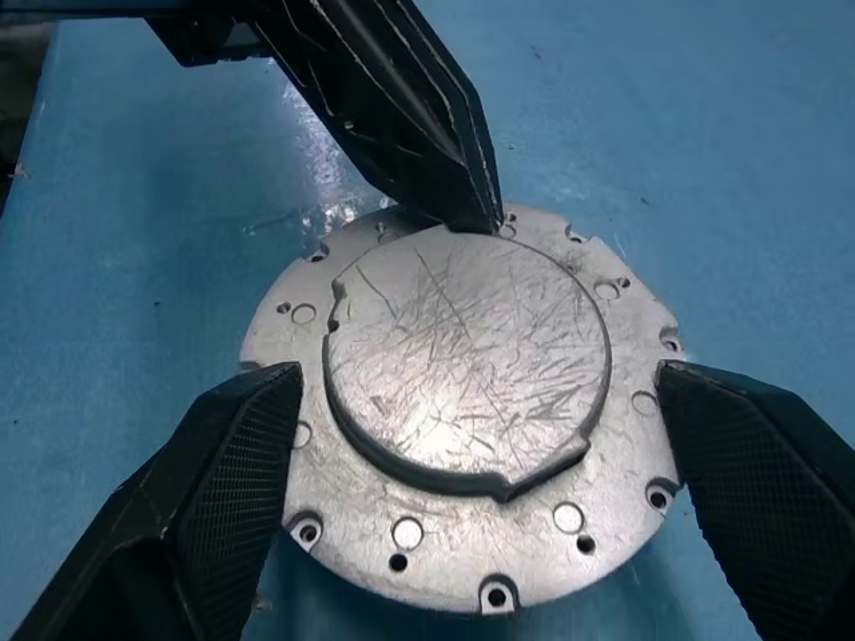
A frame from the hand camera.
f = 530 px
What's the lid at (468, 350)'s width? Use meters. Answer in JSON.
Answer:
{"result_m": 0.055}
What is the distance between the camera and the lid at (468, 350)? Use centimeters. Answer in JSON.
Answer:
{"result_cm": 10.1}
